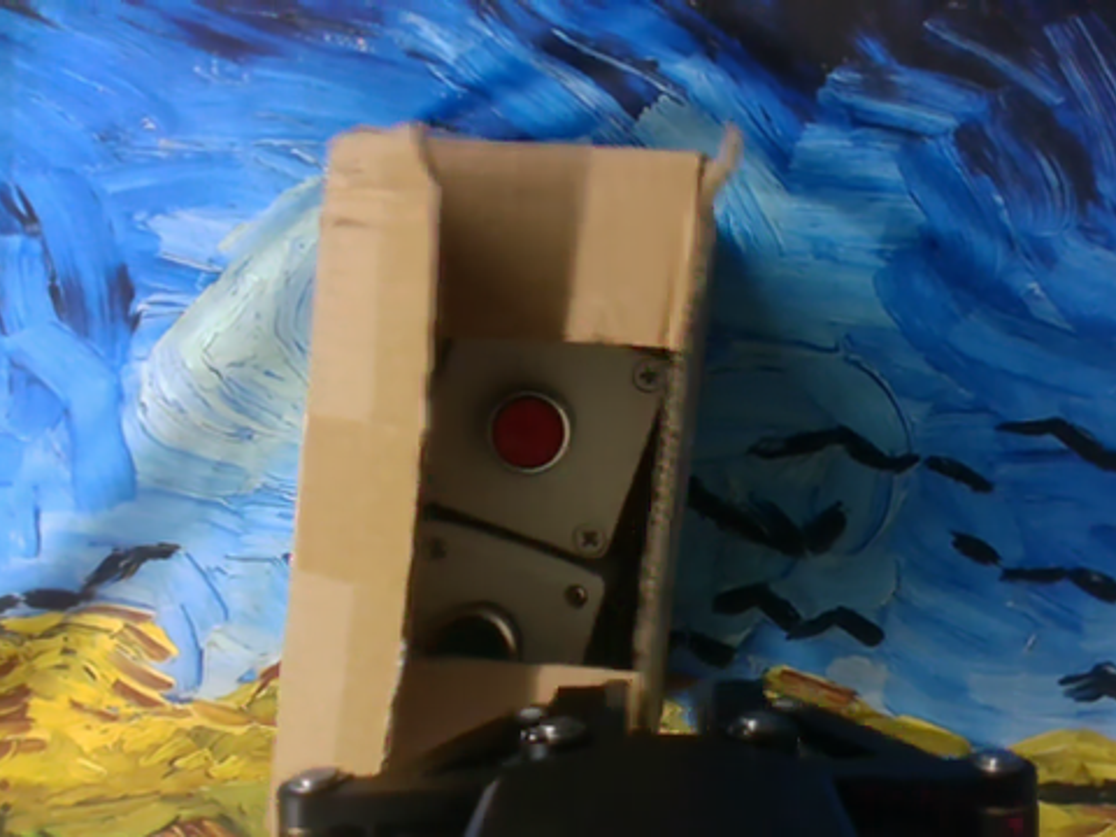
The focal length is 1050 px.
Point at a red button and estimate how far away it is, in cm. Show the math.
Pixel: (533, 431)
Endpoints: (491, 432), (568, 432)
Apparent size = 568 - 491 = 77 px
Actual size ≈ 2.5 cm
Distance = focal length · actual size / apparent size = 1050 · 2.5 / 77 = 34.1 cm
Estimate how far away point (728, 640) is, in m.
0.43
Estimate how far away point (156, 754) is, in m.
0.44
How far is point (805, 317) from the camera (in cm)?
42.8
